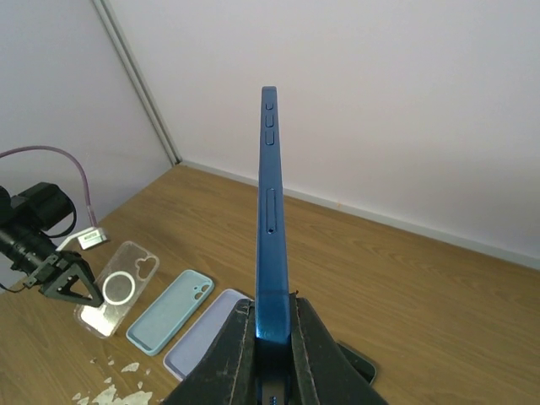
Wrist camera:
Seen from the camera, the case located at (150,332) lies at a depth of 53 centimetres.
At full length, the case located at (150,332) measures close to 15 centimetres.
